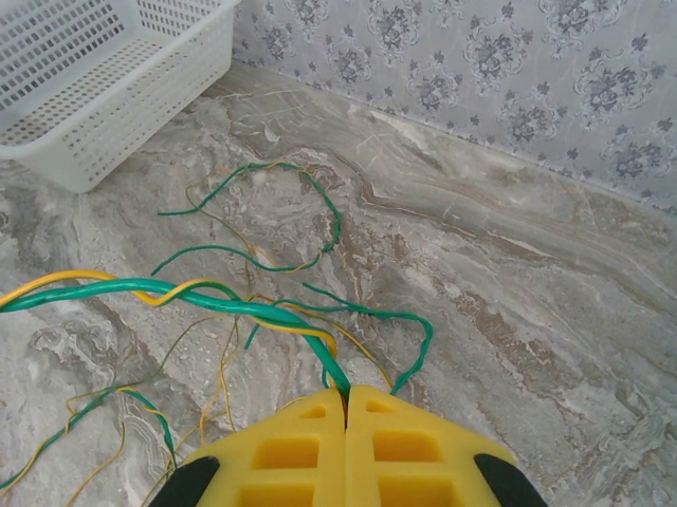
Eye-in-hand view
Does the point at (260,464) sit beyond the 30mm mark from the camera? Yes
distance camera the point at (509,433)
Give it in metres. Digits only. 0.322
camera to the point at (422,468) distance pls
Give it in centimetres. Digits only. 6.1
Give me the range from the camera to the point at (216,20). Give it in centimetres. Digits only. 47.7
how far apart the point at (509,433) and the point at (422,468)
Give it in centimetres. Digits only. 30.8
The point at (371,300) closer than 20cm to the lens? No
